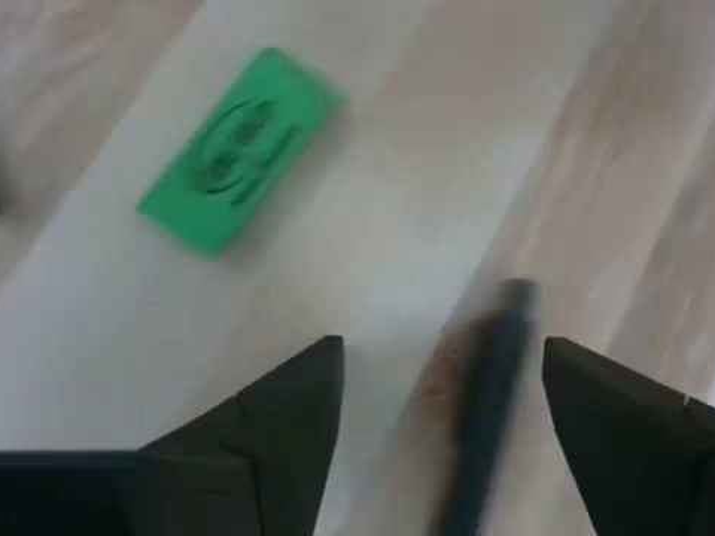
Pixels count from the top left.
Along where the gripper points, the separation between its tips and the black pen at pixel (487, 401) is 7mm.
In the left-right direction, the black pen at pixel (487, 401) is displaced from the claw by 12mm right.
